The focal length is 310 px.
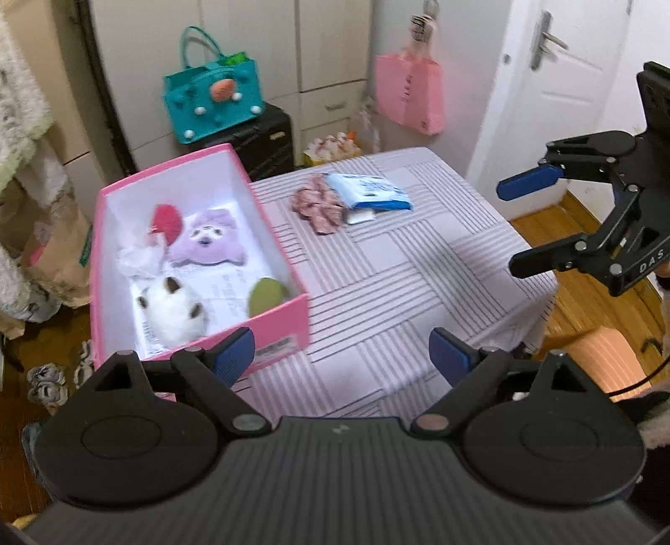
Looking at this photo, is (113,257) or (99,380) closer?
(99,380)

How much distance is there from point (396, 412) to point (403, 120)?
1.069m

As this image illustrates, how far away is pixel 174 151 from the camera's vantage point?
39.62 inches

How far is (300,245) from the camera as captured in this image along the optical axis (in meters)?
0.440

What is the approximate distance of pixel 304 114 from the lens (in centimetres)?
124.4

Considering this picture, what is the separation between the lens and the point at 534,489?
0.034 meters

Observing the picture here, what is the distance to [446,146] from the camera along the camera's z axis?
3.474 ft

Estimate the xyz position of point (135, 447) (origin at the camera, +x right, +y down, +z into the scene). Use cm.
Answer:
(-4.0, 3.7, 4.3)

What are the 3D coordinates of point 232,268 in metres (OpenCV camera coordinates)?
(-0.142, 0.013, 0.403)

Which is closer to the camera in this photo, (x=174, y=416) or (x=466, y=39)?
(x=174, y=416)

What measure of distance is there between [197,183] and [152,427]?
0.439m

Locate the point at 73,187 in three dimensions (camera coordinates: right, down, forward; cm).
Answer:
(-107.2, -28.8, 90.3)

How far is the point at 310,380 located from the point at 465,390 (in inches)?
10.69

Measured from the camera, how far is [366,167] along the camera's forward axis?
1.868ft

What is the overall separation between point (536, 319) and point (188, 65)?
115.1 centimetres

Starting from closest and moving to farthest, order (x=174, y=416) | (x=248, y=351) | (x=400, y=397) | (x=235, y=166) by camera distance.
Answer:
(x=174, y=416) < (x=248, y=351) < (x=400, y=397) < (x=235, y=166)

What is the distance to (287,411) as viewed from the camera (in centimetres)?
29.4

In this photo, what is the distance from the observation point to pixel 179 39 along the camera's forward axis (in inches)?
28.63

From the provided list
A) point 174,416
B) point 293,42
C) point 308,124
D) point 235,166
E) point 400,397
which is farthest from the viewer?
point 308,124

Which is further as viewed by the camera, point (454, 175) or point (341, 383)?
point (454, 175)

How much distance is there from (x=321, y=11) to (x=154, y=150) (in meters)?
0.820

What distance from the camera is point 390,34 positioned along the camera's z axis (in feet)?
3.360

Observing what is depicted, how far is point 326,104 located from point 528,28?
90.5 centimetres
